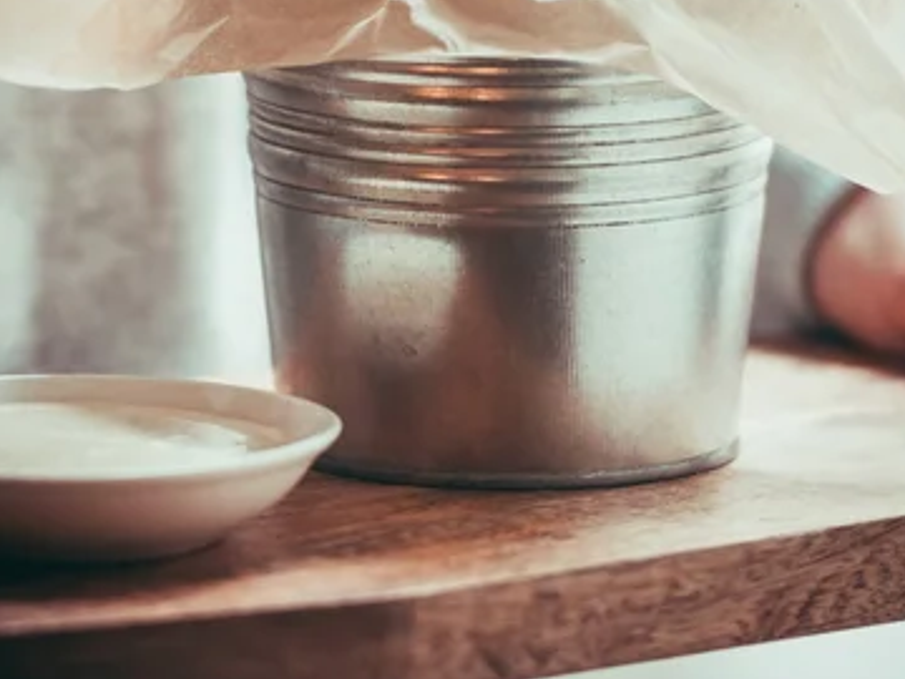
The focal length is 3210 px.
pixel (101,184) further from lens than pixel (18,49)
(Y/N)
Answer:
Y.
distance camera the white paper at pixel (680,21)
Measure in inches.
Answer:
In camera coordinates, the white paper at pixel (680,21) has a depth of 27.0 in.
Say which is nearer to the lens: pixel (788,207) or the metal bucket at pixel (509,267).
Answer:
Of pixel (788,207) and the metal bucket at pixel (509,267), nearest the camera position is the metal bucket at pixel (509,267).
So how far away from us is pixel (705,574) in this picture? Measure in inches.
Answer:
The distance between the lens and pixel (705,574) is 25.8 in.
